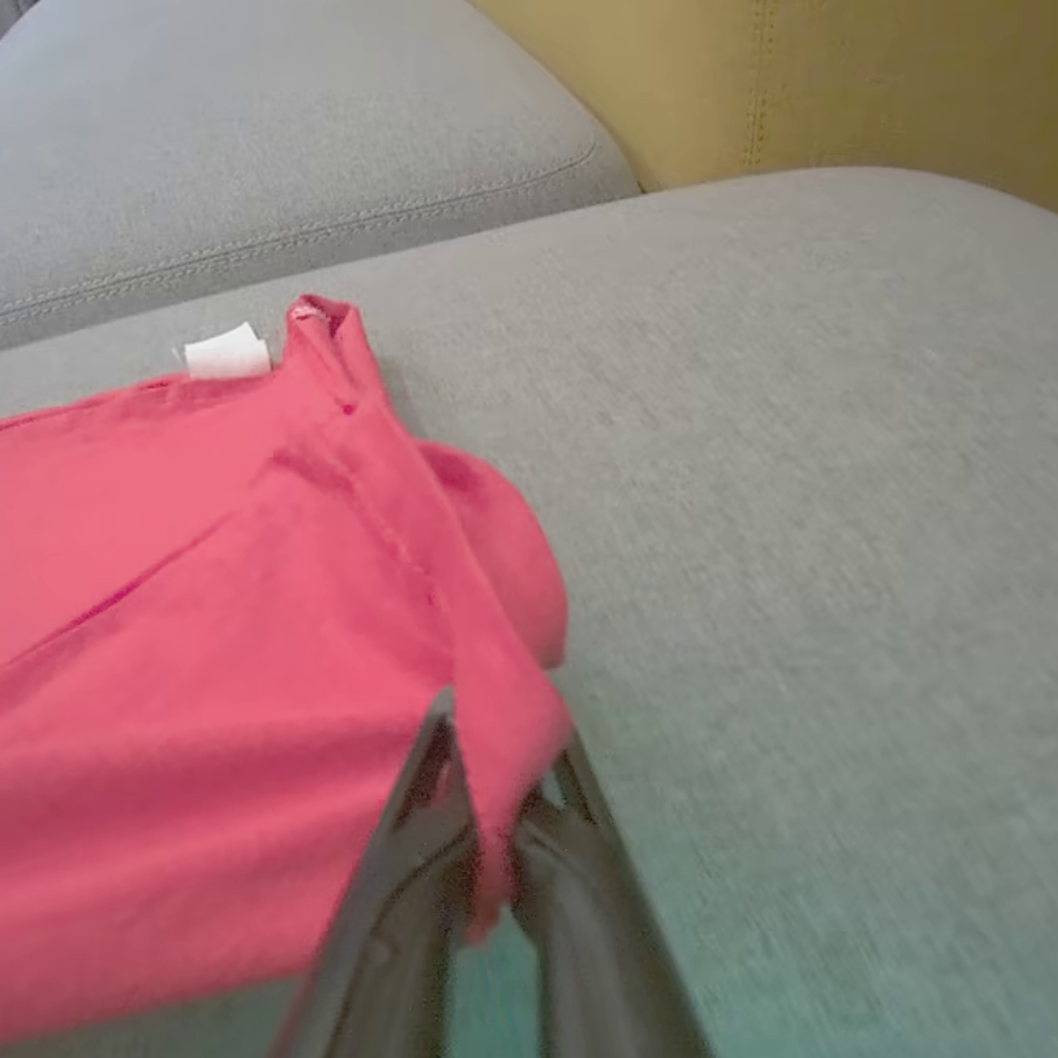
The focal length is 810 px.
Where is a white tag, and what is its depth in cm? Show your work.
Location: (231, 356)
Edge pixels: (186, 362), (265, 346)
Apparent size = √((265 - 186)² + (362 - 346)²) = 81 px
Actual size ≈ 2.6 cm
Depth = focal length × actual size / apparent size = 810 × 2.6 / 81 = 26.0 cm
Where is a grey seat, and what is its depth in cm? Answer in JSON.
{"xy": [209, 137], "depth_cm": 51.2}
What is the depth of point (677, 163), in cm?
51.1
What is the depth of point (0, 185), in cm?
51.4
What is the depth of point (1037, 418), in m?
0.22
